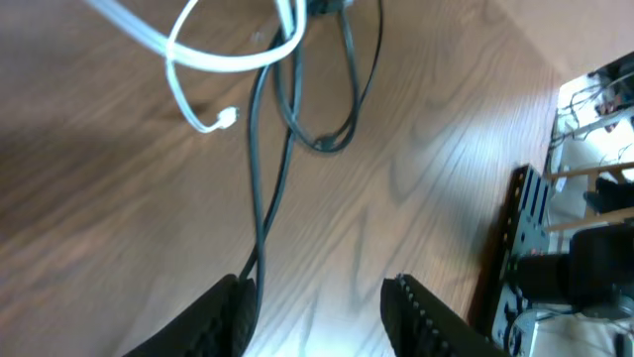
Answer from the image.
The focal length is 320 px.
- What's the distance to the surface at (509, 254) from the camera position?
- ~0.436m
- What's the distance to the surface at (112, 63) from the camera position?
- ~0.298m
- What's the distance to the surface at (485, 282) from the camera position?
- ~0.438m
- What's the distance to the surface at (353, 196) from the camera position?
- ~0.378m
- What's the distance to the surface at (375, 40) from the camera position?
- ~0.478m
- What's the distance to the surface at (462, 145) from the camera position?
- ~0.499m
